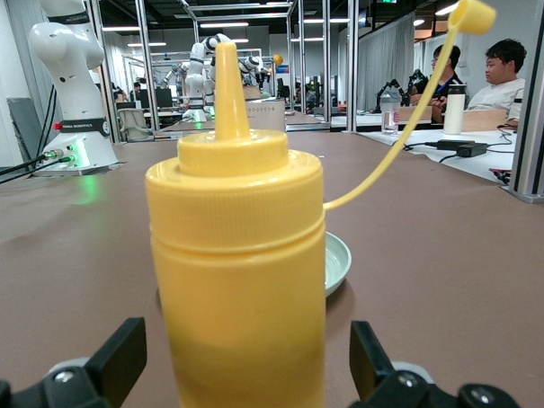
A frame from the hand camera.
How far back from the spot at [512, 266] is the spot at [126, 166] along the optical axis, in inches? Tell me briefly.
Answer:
It's 26.9 inches farther away.
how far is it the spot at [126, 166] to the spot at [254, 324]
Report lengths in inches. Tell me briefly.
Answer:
Close to 41.5 inches.
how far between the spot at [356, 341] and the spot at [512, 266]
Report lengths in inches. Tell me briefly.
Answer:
Straight line: 13.0 inches.
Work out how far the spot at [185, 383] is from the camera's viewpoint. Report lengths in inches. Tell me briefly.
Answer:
It's roughly 4.9 inches from the lens.
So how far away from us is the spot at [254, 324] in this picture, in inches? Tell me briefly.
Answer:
That's 4.3 inches.
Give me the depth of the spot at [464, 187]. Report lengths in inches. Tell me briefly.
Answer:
It's about 26.8 inches away.
